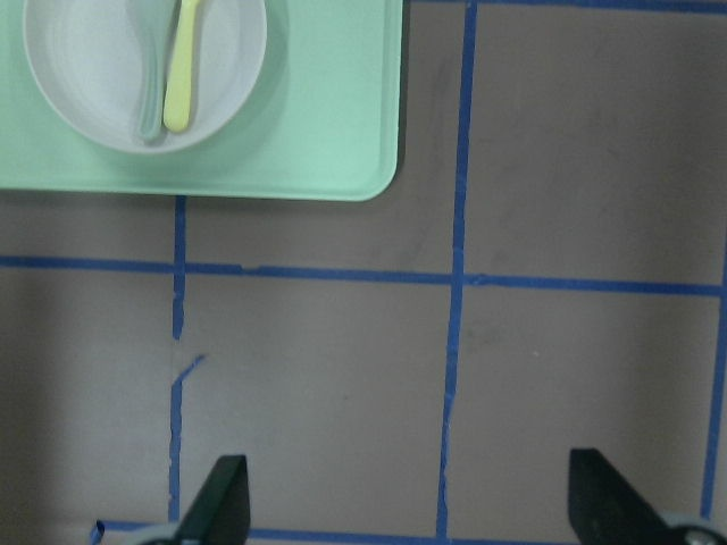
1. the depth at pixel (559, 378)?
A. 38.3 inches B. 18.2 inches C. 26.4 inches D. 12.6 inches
B
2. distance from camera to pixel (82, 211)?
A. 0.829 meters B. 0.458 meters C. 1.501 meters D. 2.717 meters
B
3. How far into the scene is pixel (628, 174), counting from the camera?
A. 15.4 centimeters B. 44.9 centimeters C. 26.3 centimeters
B
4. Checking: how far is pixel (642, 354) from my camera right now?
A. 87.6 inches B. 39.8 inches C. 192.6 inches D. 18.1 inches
D
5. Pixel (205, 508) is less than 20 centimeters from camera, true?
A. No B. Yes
B
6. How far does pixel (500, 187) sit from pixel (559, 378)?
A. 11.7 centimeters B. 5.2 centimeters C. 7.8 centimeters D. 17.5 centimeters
D
